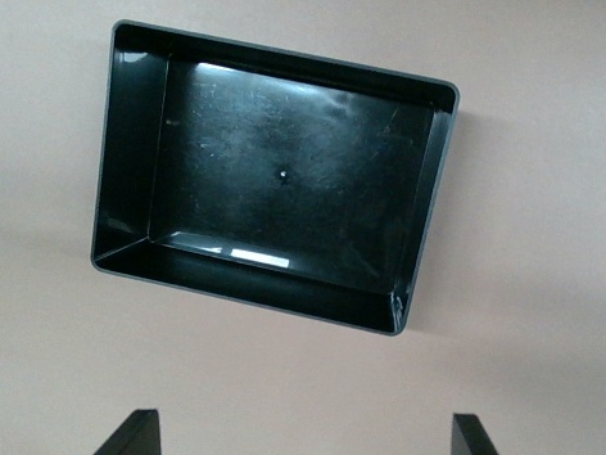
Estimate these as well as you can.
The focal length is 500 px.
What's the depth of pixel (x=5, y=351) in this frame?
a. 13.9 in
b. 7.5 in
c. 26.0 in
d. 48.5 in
c.
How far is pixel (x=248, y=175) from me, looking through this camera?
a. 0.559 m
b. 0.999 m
a.
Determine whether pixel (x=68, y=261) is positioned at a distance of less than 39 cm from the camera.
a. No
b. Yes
a.
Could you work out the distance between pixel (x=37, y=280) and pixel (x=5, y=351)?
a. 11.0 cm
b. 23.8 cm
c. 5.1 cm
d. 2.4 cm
a.
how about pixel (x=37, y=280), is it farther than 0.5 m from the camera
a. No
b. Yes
b.
